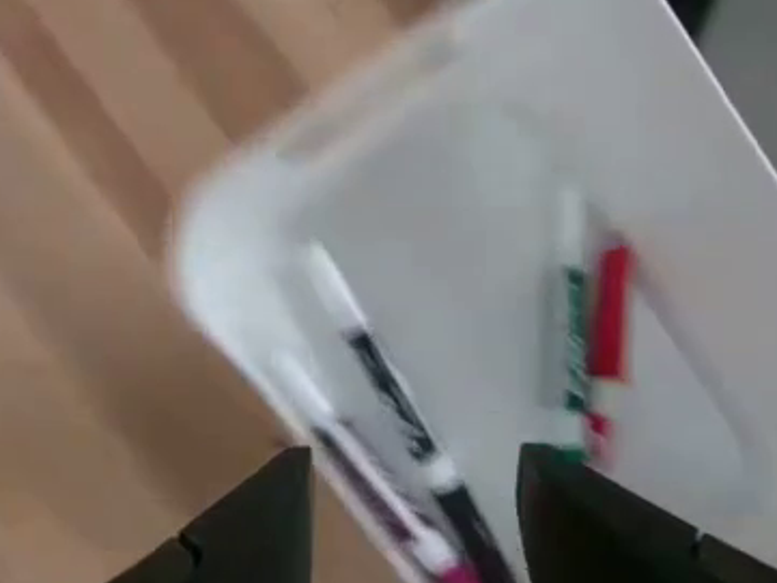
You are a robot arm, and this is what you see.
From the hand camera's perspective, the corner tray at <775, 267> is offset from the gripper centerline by 1cm up.
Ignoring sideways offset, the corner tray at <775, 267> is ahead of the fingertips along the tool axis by 9cm.
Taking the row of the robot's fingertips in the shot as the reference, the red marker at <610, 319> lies above it.
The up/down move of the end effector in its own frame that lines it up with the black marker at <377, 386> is 4cm down.
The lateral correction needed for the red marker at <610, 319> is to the right.
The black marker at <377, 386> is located 13cm from the end effector's fingertips.
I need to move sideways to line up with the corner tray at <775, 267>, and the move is 10cm to the right.
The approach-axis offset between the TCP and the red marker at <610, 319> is 13cm.
